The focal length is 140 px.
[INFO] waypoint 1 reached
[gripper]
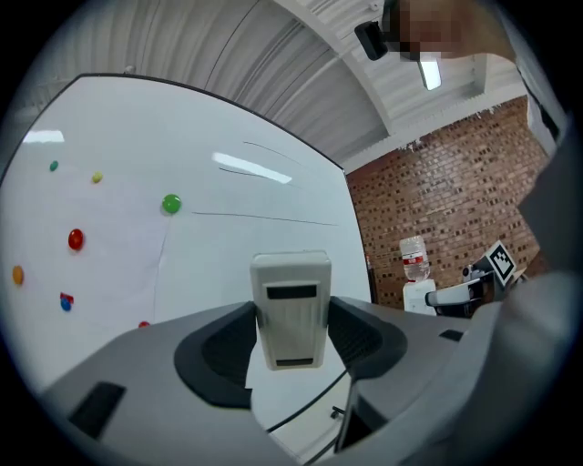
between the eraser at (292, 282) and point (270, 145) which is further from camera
Point (270, 145) sits farther back.
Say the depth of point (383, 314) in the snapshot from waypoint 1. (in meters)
It's roughly 0.052m from the lens.
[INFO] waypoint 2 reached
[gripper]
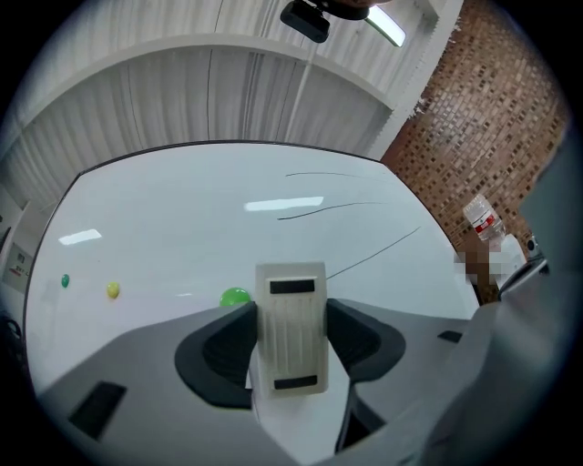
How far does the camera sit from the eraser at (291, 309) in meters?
Roughly 0.098m from the viewpoint.
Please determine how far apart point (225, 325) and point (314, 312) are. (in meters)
About 0.065m apart.
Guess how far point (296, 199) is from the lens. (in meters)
Its depth is about 0.250m.
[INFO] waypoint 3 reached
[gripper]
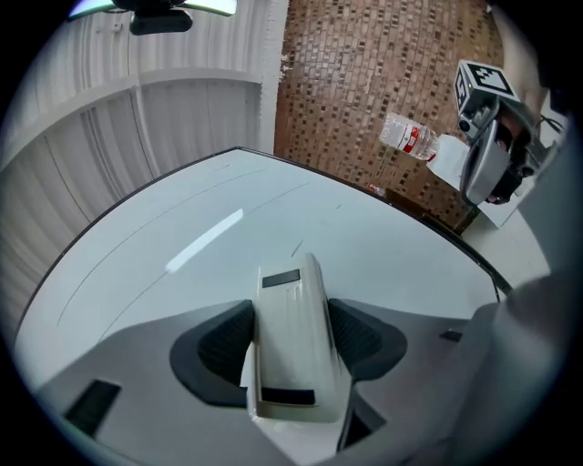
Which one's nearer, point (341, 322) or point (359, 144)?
point (341, 322)
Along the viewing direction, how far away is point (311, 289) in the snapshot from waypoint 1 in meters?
Maybe 0.082m.
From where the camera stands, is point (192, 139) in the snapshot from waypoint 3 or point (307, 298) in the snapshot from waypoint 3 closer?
Point (307, 298) in the snapshot from waypoint 3 is closest.
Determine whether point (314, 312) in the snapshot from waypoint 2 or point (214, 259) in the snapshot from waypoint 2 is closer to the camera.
Pretty sure it's point (314, 312) in the snapshot from waypoint 2.
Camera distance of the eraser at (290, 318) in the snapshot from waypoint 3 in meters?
About 0.084m from the camera.
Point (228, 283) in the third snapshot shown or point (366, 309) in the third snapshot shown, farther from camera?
I think point (228, 283) in the third snapshot shown.
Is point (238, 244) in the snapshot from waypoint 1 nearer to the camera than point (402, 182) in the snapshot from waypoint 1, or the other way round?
Point (238, 244) in the snapshot from waypoint 1 is closer to the camera.
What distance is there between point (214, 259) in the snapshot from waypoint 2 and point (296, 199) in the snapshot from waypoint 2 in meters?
I'd say 0.170m.
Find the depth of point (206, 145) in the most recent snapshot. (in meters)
I'd say 1.380m.
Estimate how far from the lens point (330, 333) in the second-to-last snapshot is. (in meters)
That's 0.095m.
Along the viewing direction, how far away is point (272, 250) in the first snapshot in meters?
Close to 0.311m.
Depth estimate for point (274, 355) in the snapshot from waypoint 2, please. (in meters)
About 0.090m.
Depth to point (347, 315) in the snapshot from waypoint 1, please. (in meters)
Depth: 0.067m.
